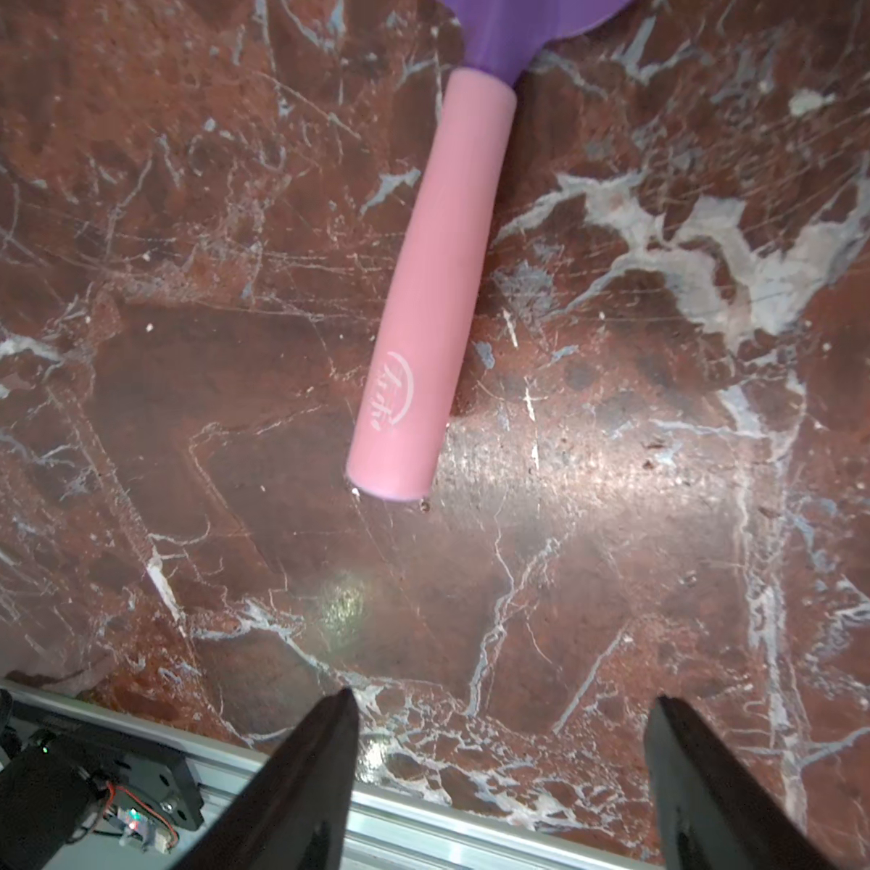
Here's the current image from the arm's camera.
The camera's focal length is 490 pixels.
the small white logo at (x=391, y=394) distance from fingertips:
7.5 cm
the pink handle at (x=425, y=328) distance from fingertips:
8.4 cm
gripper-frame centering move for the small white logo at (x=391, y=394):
2.9 cm left, 4.0 cm up
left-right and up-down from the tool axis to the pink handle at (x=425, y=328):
2.0 cm left, 5.5 cm up
